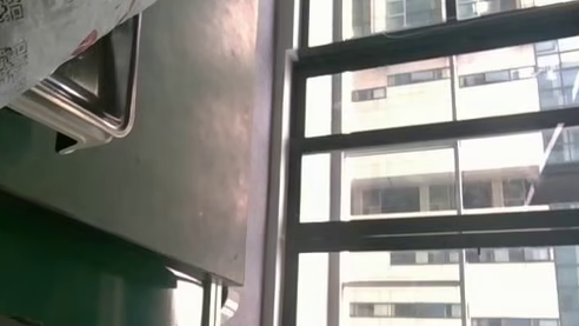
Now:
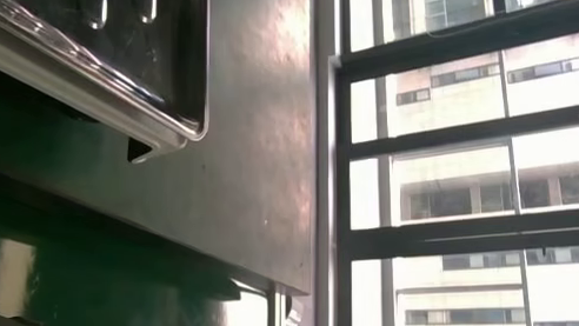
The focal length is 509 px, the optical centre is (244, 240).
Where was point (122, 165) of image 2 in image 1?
[51, 155]
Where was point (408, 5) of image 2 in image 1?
[369, 3]
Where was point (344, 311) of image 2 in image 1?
[289, 302]
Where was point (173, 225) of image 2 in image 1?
[104, 215]
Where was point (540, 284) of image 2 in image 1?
[479, 281]
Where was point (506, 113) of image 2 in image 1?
[454, 117]
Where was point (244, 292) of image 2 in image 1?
[181, 281]
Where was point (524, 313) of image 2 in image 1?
[460, 309]
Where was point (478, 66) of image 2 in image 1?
[432, 68]
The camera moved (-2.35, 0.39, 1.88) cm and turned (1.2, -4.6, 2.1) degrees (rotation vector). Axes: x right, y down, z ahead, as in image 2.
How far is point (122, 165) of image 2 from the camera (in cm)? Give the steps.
In image 1: (51, 155)
Lens distortion: small
With the camera's turn undone = (51, 155) rotated by (-1.2, 4.6, -2.1) degrees = (94, 174)
Parallax in x = 94 - 122 = -28 px
Pixels from centre = 94 - 244 = -150 px
Depth = (focal length · move right - pixels from centre · move ahead) / parallax = (509 · (-2.35) - (-150) · 1.88) / (-28) = (-1196.15 - (-282)) / (-28) = -914.15 / (-28) = 32.6 cm
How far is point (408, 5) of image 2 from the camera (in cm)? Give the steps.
In image 1: (369, 3)
Lens distortion: small
With the camera's turn undone = (369, 3) rotated by (-1.2, 4.6, -2.1) degrees = (403, 5)
Parallax in x = 403 - 408 = -5 px, too small to triangulate
Depth ≈ 253.5 cm
